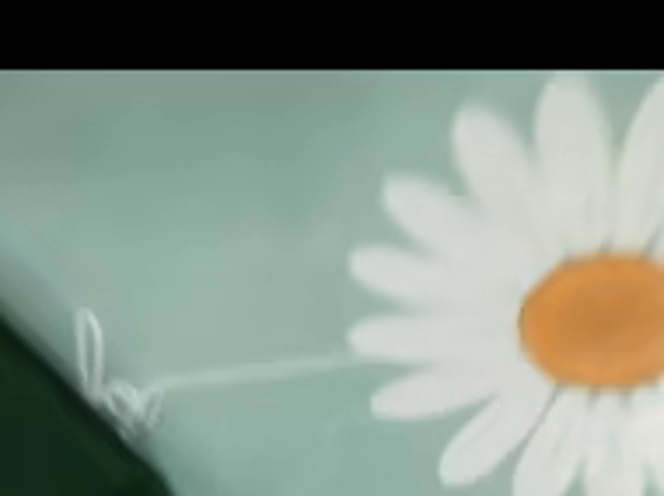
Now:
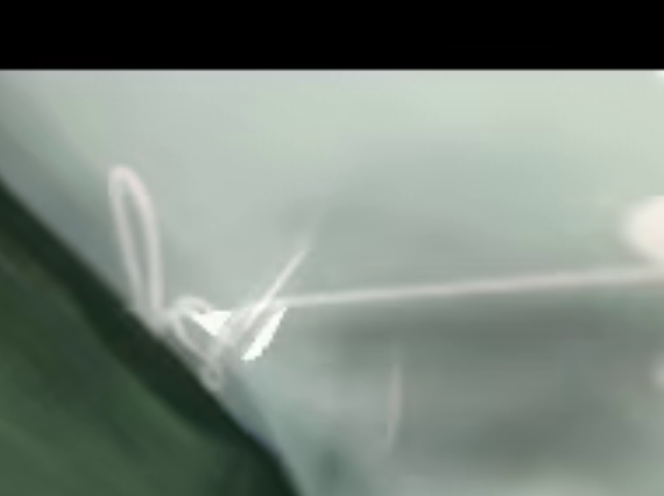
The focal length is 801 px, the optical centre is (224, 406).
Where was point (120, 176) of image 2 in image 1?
[82, 314]
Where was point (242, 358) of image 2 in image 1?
[153, 422]
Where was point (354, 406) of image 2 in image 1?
[223, 446]
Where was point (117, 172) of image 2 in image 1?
[80, 312]
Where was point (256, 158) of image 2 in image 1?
[167, 301]
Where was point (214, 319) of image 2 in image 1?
[136, 398]
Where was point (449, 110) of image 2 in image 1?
[266, 276]
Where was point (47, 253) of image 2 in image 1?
[28, 361]
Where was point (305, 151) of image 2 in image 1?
[195, 297]
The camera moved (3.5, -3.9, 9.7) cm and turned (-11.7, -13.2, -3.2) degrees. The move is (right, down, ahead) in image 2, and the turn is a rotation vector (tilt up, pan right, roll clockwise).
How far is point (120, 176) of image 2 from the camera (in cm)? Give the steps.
Match in image 1: (82, 314)
Lens distortion: small
With the camera's turn undone = (82, 314) rotated by (11.7, 13.2, 3.2) degrees = (277, 141)
Disparity in x = 277 - 120 = 157 px
Pixels from centre = 277 - 224 = 53 px
Depth = (focal length * move right - pixels from centre * move ahead) / disparity = (801 * 3.5 - 53 * 9.7) / 157 = (2803.5 - 514.1) / 157 = 2289.4 / 157 = 14.6 cm
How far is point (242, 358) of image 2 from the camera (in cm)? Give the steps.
Match in image 1: (153, 422)
Lens distortion: small
With the camera's turn undone = (153, 422) rotated by (11.7, 13.2, 3.2) degrees = (343, 257)
Disparity in x = 343 - 242 = 101 px
Pixels from centre = 343 - 224 = 119 px
Depth = (focal length * move right - pixels from centre * move ahead) / disparity = (801 * 3.5 - 119 * 9.7) / 101 = (2803.5 - 1154.3) / 101 = 1649.2 / 101 = 16.3 cm
